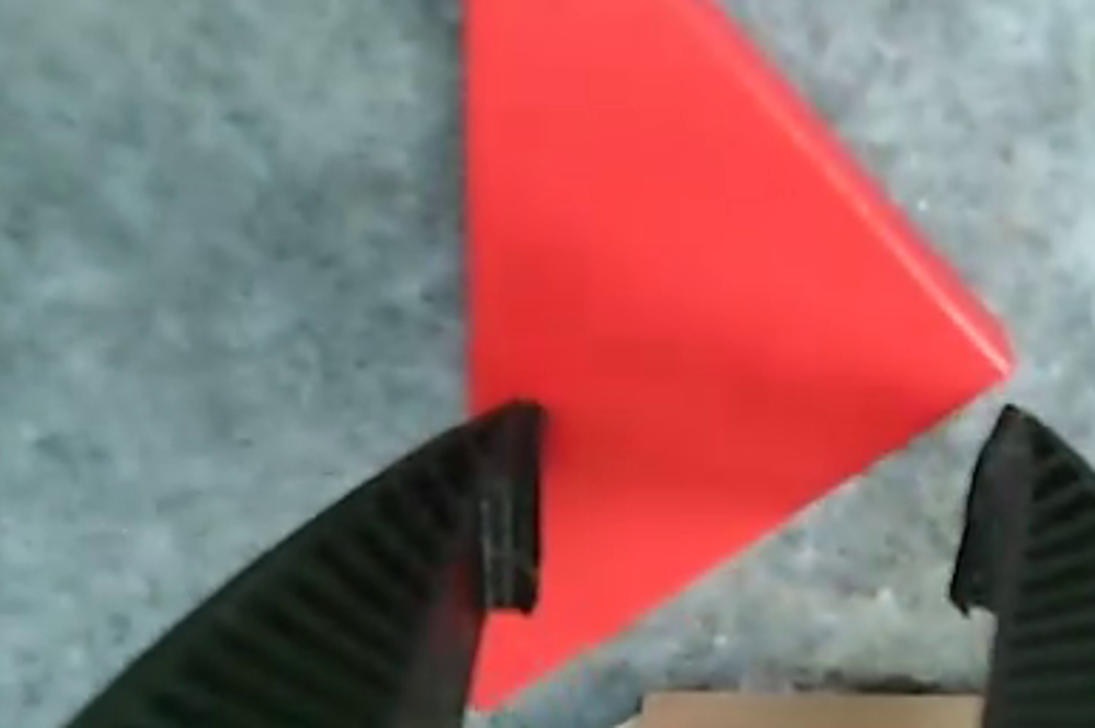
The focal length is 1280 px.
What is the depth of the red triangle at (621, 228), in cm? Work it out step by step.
Real size ≈ 4.0 cm
Edge pixels: (466, 232), (910, 222)
Size in pixels = √((910 − 466)² + (232 − 222)²) = 444 px
Depth = focal length × real size / size in pixels = 1280 × 4.0 / 444 = 11.5 cm
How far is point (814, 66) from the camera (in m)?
0.114
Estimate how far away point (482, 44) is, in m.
0.107
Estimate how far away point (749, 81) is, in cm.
10.6
